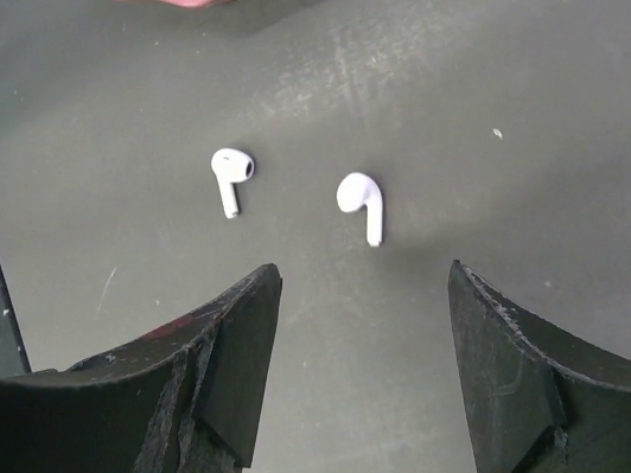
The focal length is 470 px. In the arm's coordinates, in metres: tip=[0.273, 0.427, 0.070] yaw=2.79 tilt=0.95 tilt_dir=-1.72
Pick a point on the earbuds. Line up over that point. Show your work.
Earbuds: pixel (358, 197)
Where the gripper would land: (398, 267)
Offset right in the picture ≈ -0.015 m
Offset up in the picture ≈ 0.030 m
Picture right, in the arm's axes = (cos(yaw), sin(yaw)) = (cos(2.79), sin(2.79)) = (-0.939, 0.344)
Picture up, in the arm's axes = (-sin(yaw), cos(yaw)) = (-0.344, -0.939)
Move = offset right × picture right + offset up × picture up = -0.015 × (-0.939, 0.344) + 0.030 × (-0.344, -0.939) = (0.004, -0.033) m
New position = tip + move = (0.273, 0.427) + (0.004, -0.033) = (0.277, 0.394) m
Distance to move = √(0.004² + (-0.033)²) = 0.033 m
Lined up to begin with (within 0.02 m)? 0.033 ≥ 0.02, so no
